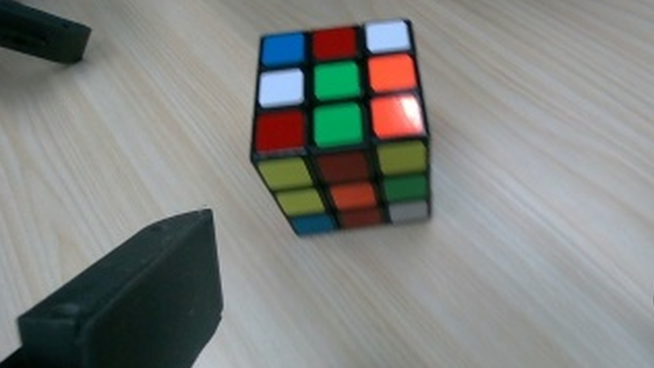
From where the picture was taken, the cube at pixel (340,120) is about 14.0 centimeters away.
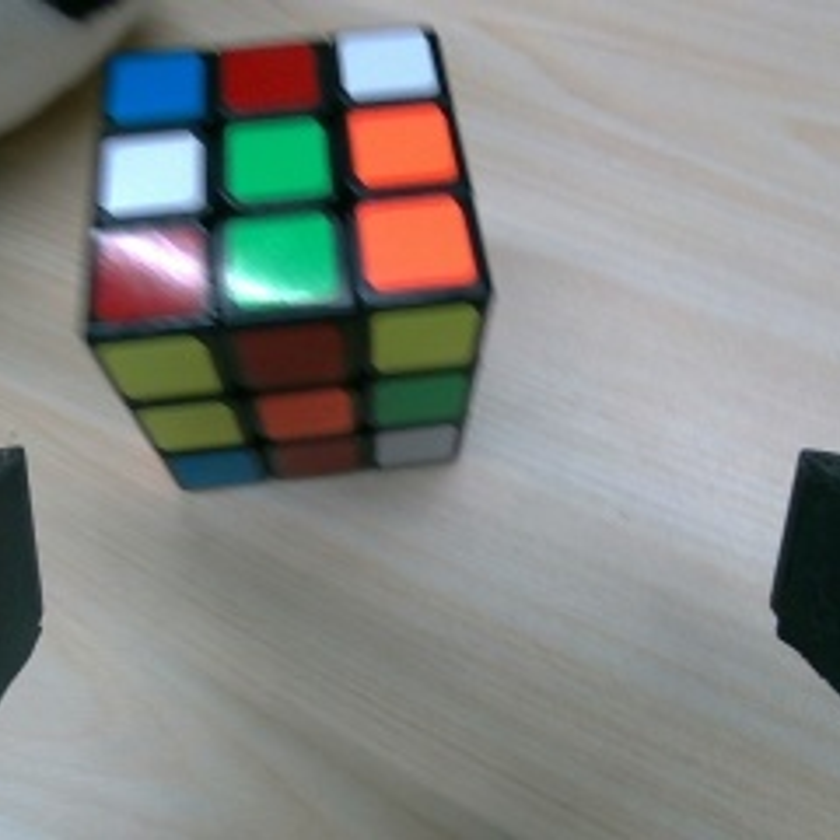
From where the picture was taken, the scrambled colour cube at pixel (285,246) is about 10.8 centimeters away.
